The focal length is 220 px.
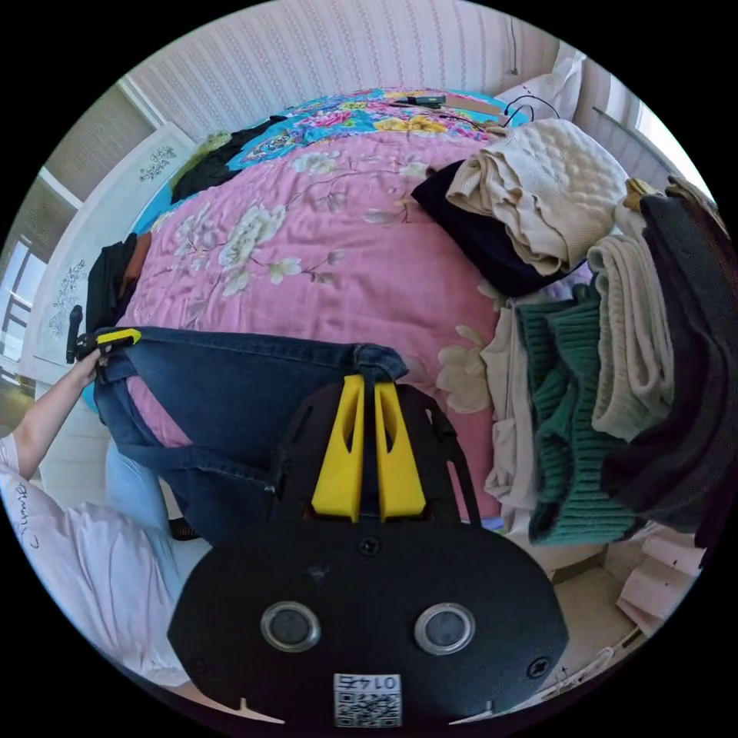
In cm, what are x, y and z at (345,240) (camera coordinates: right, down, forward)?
(-3.9, -22.9, 31.9)

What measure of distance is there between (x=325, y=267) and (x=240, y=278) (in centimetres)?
18.3

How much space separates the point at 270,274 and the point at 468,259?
32.7cm

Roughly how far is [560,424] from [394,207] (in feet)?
1.344

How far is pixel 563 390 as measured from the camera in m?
0.164

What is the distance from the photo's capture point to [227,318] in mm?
331

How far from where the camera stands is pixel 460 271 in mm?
277

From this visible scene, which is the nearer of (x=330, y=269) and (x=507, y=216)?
(x=507, y=216)

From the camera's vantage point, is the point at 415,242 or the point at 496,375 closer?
the point at 496,375

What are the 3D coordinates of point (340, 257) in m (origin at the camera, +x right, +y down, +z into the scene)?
(-0.045, -0.188, 0.310)

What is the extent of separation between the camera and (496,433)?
0.687ft

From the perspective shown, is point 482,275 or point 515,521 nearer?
point 515,521

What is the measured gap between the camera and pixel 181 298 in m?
0.394

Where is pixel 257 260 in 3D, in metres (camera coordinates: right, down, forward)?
(-0.215, -0.225, 0.348)

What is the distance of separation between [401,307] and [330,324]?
0.099 meters

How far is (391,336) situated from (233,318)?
27.6 cm

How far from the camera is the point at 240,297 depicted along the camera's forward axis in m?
0.333

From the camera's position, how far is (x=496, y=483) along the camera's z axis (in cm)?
19.8

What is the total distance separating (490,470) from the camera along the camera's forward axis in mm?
225

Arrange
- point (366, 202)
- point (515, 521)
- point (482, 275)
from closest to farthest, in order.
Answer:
1. point (515, 521)
2. point (482, 275)
3. point (366, 202)

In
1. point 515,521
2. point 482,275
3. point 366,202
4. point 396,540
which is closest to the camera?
point 396,540

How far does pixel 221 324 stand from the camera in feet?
1.092

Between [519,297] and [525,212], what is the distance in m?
0.123
